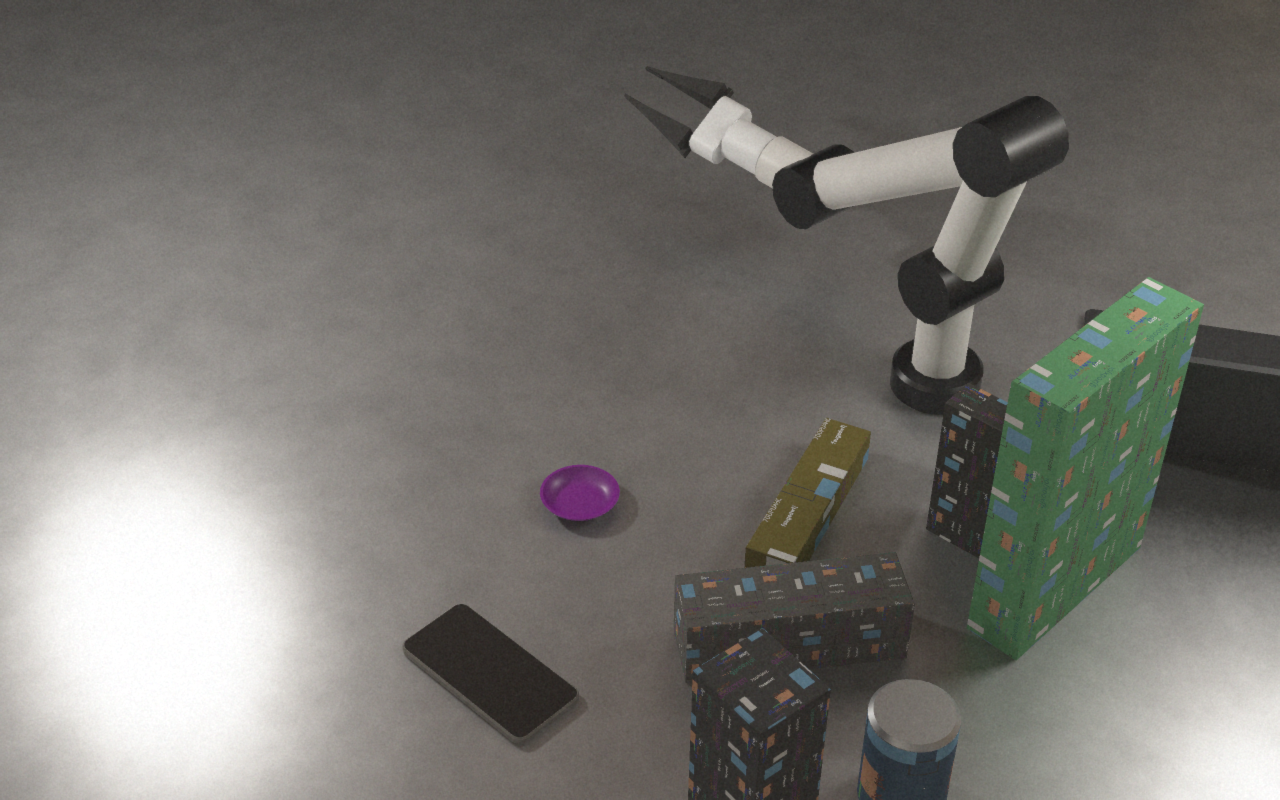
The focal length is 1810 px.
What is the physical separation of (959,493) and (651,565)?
0.297 metres

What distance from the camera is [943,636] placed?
1648 mm

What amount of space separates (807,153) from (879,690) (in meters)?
0.754

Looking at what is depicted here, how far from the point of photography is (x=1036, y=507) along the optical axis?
1.512m

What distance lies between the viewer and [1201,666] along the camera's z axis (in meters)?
1.622

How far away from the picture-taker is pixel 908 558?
1723 mm

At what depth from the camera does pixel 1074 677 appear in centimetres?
161.2

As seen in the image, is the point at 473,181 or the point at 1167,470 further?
the point at 473,181

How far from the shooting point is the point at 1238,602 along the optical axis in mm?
1682

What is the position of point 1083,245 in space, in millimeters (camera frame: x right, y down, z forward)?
(517, -180, 2113)

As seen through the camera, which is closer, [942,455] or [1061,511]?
[1061,511]

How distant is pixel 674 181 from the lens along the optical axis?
2.209m

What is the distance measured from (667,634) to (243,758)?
38.9 centimetres

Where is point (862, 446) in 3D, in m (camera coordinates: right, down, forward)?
(0.220, 0.046, 1.787)

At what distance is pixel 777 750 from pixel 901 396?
62.9cm

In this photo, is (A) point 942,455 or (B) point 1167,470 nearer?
(A) point 942,455

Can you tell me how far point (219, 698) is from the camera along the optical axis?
1.587 metres
